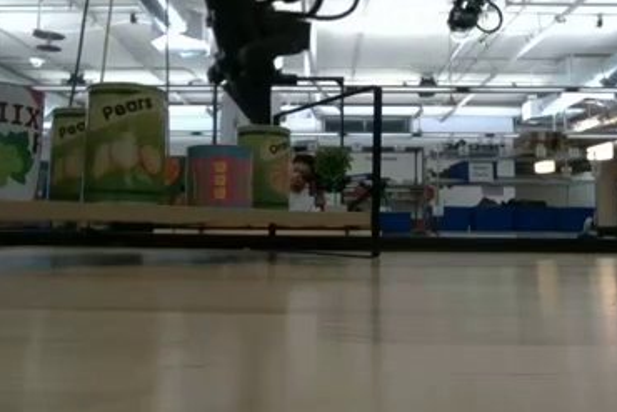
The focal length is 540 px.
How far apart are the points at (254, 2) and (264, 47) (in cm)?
9.4
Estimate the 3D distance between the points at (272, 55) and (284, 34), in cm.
2.6
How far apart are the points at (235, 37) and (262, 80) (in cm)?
5.7
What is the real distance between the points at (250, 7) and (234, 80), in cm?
8.4
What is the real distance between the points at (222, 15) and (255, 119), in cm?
12.0
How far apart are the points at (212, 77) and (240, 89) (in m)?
0.09
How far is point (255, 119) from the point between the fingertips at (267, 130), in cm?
2.3
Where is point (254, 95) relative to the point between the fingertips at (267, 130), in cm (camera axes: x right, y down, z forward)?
-1.3, -3.9, -2.1
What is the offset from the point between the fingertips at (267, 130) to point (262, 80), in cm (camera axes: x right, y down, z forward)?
-0.4, -5.6, -1.9
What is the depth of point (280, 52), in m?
0.55
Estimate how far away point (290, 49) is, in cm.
55.2
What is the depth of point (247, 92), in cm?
61.2
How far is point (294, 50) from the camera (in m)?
0.55
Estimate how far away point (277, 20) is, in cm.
62.0
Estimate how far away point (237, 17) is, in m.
0.60
